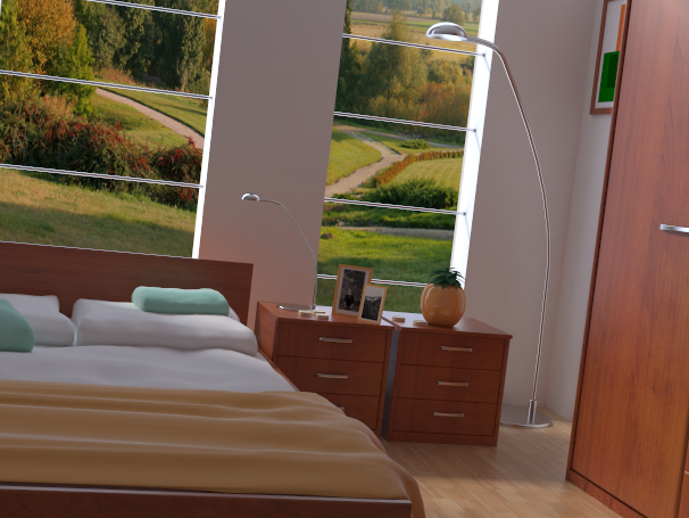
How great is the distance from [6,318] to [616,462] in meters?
1.96

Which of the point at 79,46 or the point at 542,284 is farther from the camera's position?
the point at 79,46

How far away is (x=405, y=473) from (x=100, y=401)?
75 centimetres

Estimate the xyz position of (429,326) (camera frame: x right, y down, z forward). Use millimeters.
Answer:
(313, 249, 3791)

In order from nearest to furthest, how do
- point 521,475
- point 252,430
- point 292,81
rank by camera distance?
1. point 252,430
2. point 521,475
3. point 292,81

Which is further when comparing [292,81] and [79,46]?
[79,46]

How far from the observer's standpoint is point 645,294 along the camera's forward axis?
317cm

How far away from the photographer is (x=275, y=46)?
416 centimetres

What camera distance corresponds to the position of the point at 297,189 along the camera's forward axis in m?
4.26

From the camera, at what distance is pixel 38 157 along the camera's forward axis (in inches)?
233

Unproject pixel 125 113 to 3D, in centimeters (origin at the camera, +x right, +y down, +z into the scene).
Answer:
(-133, -89, 606)

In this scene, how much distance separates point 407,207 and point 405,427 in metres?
1.12

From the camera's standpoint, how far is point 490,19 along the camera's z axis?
4472 mm

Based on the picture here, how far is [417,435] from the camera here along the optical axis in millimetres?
3773

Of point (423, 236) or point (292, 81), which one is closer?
point (292, 81)

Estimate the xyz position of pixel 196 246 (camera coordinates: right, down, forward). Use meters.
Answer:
(-0.63, -0.05, 4.27)

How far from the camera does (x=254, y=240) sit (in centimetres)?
423

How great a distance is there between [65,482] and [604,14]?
10.9 feet

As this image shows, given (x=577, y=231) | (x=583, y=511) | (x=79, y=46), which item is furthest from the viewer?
(x=79, y=46)

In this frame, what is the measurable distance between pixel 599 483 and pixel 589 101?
186 cm

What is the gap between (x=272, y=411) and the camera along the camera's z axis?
8.33ft

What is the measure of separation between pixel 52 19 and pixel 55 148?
0.76 m

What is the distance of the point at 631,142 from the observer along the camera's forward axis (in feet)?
10.9
